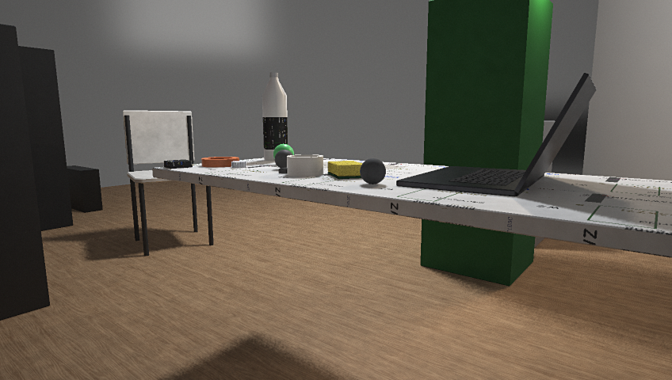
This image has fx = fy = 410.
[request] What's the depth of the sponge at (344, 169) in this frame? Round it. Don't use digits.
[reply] Ninety-eight centimetres.
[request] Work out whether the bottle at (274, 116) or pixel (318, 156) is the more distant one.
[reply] The bottle at (274, 116).
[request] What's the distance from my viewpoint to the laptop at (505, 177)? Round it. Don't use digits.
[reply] Eighty-nine centimetres.
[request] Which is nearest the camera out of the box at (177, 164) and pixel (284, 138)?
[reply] The box at (177, 164).
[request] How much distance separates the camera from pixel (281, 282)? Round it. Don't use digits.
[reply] One hundred ninety-nine centimetres.
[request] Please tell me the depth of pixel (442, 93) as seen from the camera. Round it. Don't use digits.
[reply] Two hundred one centimetres.
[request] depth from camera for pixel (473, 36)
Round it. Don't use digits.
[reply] One hundred eighty-eight centimetres.
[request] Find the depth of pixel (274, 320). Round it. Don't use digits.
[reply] One hundred sixty centimetres.
